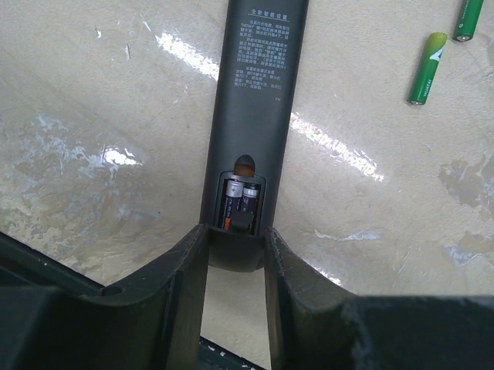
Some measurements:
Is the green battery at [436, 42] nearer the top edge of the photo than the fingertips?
Yes.
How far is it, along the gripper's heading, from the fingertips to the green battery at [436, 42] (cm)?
10.7 cm.
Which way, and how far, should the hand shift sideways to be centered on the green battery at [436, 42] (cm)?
Right by 12.2 cm.
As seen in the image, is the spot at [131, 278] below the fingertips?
Yes.
